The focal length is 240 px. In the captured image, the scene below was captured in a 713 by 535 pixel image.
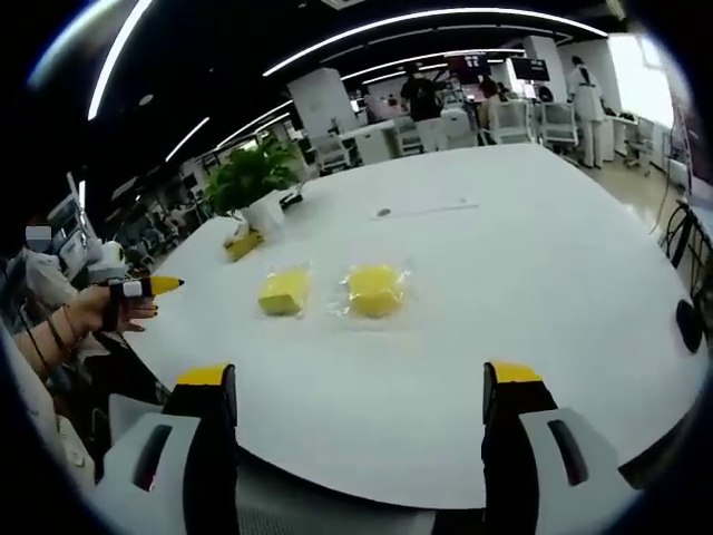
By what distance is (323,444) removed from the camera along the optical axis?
0.22m

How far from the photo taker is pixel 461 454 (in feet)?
0.53

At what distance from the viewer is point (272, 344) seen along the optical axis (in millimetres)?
375

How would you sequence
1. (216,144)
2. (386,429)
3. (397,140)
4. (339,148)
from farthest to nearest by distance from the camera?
1. (216,144)
2. (339,148)
3. (397,140)
4. (386,429)

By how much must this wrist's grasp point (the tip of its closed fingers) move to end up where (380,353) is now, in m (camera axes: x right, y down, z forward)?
(0.019, 0.066, 0.173)

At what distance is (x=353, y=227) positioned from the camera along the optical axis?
24.36 inches

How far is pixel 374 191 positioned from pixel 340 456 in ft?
2.50

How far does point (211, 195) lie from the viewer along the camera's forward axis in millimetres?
694

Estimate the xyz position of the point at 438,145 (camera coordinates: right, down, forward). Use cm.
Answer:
(99.8, -147.6, 254.6)

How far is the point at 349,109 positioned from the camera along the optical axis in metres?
4.76

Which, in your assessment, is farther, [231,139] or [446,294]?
[231,139]

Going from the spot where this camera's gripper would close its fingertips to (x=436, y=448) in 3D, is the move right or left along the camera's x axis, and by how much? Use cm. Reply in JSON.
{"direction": "right", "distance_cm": 6.9}

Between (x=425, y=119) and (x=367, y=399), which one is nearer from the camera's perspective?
(x=367, y=399)

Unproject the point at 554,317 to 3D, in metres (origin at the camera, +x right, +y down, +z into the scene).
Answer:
(0.267, 0.072, 0.232)

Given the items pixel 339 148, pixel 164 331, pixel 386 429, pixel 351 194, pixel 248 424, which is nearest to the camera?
pixel 386 429

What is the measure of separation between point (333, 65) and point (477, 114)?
161.13 inches

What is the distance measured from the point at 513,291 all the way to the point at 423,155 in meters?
0.90

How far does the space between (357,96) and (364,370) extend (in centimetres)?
619.2

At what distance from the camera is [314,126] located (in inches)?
190.01

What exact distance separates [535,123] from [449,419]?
318.7 cm

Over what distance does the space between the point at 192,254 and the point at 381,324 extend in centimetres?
122.4

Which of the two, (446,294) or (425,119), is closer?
(446,294)

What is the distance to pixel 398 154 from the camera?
309.9cm

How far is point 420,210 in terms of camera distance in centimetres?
58.0

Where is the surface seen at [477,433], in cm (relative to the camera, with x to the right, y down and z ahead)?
(12.4, 17.6, 17.4)

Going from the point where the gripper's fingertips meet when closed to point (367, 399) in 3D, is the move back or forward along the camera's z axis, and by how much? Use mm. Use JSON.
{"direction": "forward", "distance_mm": 125}

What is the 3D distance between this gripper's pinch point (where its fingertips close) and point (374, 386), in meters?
0.17
